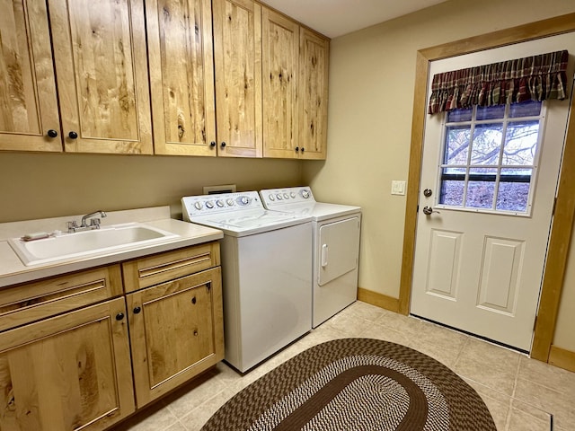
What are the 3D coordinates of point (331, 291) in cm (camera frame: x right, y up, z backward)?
(37, -64, -244)

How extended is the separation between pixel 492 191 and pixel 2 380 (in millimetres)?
2731

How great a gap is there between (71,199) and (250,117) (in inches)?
47.9

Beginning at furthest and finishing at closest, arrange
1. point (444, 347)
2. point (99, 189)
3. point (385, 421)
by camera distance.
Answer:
point (444, 347)
point (99, 189)
point (385, 421)

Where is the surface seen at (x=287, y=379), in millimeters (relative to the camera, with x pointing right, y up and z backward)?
(3, -984, -1739)

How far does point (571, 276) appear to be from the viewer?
1792mm

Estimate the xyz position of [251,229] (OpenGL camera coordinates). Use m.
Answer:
(-0.21, -0.08, -1.68)

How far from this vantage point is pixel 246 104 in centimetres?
203

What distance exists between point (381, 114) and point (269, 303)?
69.8 inches

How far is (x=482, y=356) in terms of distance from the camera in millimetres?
1983

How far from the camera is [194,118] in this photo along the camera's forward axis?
1.76 metres

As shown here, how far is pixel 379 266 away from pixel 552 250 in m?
1.19

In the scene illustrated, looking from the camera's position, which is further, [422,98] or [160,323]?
[422,98]

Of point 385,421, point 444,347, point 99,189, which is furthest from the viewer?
point 444,347

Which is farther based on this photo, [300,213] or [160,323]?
[300,213]

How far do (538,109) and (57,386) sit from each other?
288 centimetres

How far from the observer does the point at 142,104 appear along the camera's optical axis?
5.03 feet

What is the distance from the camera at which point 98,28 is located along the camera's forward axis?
1.34m

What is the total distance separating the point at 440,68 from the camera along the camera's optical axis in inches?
83.4

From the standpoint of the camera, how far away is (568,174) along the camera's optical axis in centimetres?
173

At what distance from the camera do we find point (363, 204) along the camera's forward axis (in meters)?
2.66

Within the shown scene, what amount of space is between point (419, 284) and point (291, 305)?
1.14 m

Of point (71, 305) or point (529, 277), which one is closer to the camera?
point (71, 305)
